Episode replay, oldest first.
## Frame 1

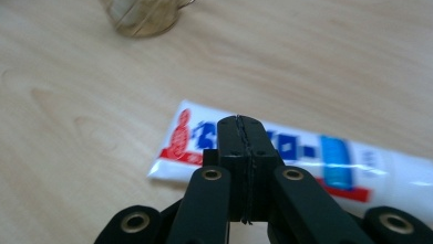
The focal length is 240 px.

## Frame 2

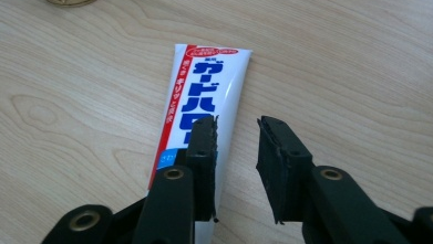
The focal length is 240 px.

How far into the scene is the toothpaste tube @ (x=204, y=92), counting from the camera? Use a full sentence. Relative to the camera, the toothpaste tube @ (x=204, y=92) sits at a depth of 0.155 m.
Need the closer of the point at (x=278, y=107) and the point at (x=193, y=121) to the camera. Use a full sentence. Depth-wise, of the point at (x=278, y=107) and the point at (x=193, y=121), the nearer is the point at (x=193, y=121).
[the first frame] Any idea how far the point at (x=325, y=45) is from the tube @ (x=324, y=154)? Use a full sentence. The distance from the point at (x=325, y=45) to the tube @ (x=324, y=154) is 0.135 m.
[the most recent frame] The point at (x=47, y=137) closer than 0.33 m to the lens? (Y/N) Y
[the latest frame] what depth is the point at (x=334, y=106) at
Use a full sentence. Seen from the camera, the point at (x=334, y=106) lies at a depth of 0.179 m.
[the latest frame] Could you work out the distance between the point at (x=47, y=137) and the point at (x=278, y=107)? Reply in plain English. Straight-line distance, the point at (x=47, y=137) to the point at (x=278, y=107): 0.168 m.
